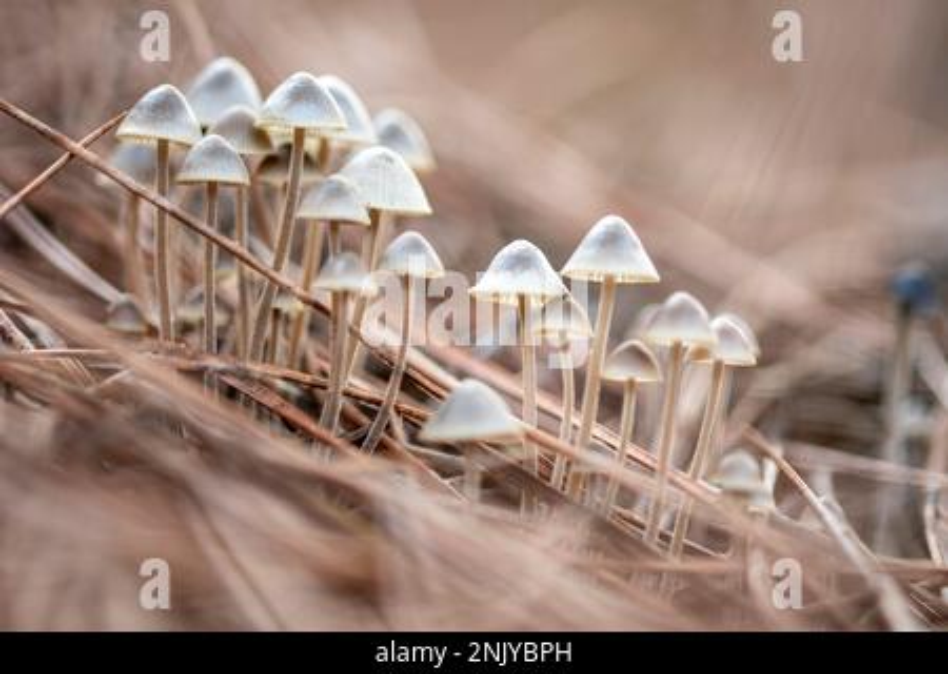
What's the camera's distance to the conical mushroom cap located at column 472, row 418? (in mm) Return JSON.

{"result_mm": 176}

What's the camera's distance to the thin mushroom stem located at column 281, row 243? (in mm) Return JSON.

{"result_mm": 204}

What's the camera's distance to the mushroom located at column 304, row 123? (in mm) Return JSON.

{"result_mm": 194}

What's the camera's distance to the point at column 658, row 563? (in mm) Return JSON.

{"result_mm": 182}

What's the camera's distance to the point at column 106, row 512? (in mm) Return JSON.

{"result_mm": 170}

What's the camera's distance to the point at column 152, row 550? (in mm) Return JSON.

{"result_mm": 169}

